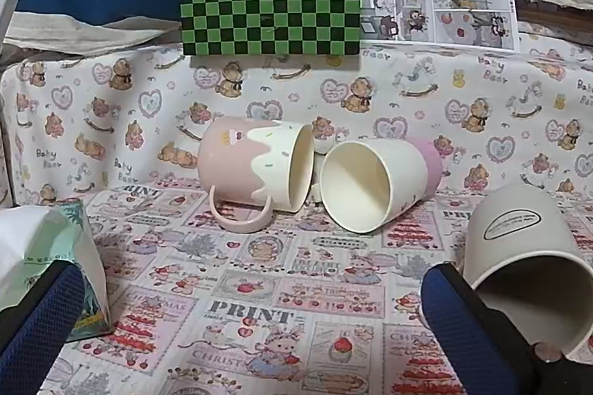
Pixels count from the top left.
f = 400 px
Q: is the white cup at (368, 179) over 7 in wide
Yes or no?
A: no
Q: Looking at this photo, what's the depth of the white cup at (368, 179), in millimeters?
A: 350 mm
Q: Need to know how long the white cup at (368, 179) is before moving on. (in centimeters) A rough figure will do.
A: 10 cm
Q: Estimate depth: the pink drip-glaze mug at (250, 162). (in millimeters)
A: 343 mm
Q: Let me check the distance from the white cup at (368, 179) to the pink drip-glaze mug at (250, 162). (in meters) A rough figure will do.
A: 0.11 m
